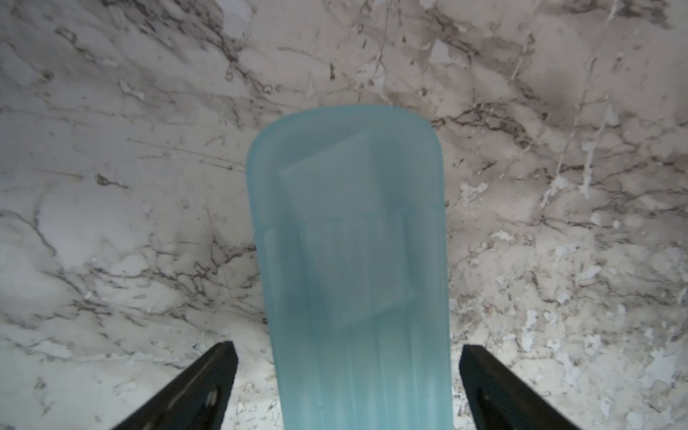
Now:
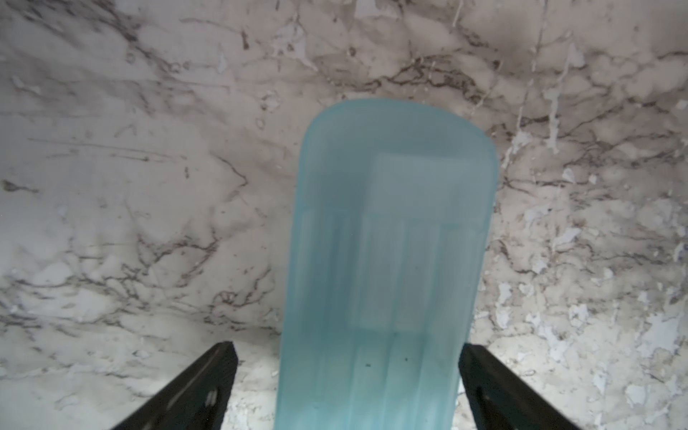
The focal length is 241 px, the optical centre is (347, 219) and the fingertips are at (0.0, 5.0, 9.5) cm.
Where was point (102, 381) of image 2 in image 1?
[160, 370]
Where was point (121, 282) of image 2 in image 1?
[192, 278]
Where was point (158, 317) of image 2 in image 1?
[220, 314]
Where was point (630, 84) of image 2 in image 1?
[654, 145]
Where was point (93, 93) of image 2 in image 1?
[191, 104]
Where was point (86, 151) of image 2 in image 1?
[178, 155]
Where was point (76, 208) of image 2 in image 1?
[160, 206]
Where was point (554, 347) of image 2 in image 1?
[569, 372]
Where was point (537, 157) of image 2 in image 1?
[571, 200]
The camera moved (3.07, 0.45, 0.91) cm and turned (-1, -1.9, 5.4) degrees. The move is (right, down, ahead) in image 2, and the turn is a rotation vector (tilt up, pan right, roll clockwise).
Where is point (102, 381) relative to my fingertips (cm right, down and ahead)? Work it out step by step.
Match in image 1: (160, 370)
Lens distortion: small
Corrected for the turn = (160, 370) rotated by (1, 1.9, -5.4) degrees = (189, 377)
Shift in x = 189 - 102 = 87 px
Pixels from centre = 189 - 347 = -158 px
Depth = (focal length * move right - pixels from centre * move ahead) / shift = (241 * 3.07 - (-158) * 0.91) / 87 = (739.87 - (-143.78)) / 87 = 883.65 / 87 = 10.2 cm
Right of the camera ≈ -10.4 cm
Down from the camera ≈ 6.5 cm
Offset = (right, down, depth) - fingertips = (-10.4, 6.5, 10.2) - (0.0, 5.0, 9.5) = (-10.4, 1.5, 0.7) cm
If I closed now, would that point be between the fingertips? no
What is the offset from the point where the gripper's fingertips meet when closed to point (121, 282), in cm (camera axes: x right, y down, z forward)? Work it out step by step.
Match in image 1: (192, 278)
Lens distortion: small
Corrected for the turn = (192, 278) rotated by (1, 1.9, -5.4) degrees = (210, 286)
Shift in x = 210 - 121 = 89 px
Pixels from centre = 210 - 347 = -137 px
Depth = (focal length * move right - pixels from centre * move ahead) / shift = (241 * 3.07 - (-137) * 0.91) / 89 = (739.87 - (-124.67)) / 89 = 864.54 / 89 = 9.7 cm
Right of the camera = (x - centre x) * depth / focal length = (121 - 347) * 9.7 / 241 = -9.1 cm
Down from the camera = (y - centre y) * depth / focal length = (282 - 219) * 9.7 / 241 = 2.5 cm
Offset = (right, down, depth) - fingertips = (-9.1, 2.5, 9.7) - (0.0, 5.0, 9.5) = (-9.1, -2.5, 0.2) cm
If I closed now, would that point be between the fingertips? no
